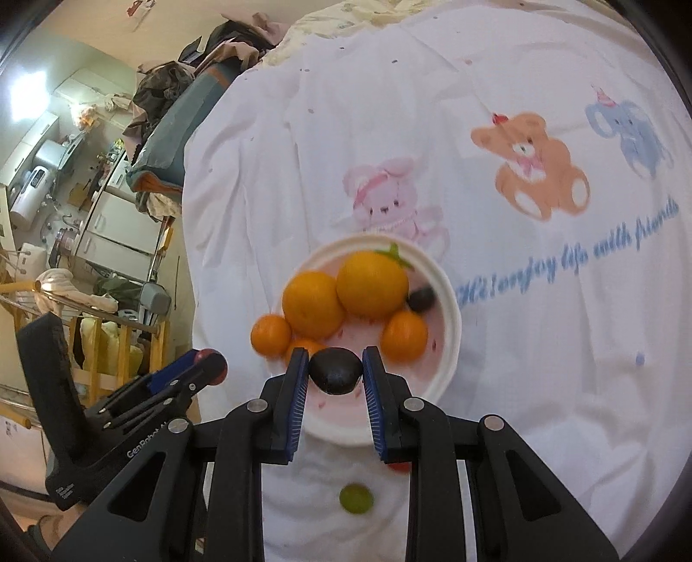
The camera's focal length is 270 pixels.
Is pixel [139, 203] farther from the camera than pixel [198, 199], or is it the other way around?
It would be pixel [139, 203].
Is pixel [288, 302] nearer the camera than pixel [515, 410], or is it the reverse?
Going with pixel [515, 410].
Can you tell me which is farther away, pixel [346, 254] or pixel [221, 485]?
I think pixel [346, 254].
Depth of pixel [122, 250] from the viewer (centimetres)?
That's 182.6 cm.
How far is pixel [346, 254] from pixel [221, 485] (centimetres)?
roughly 24.2 cm
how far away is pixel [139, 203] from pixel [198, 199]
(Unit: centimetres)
Best guess: 50.1 cm.
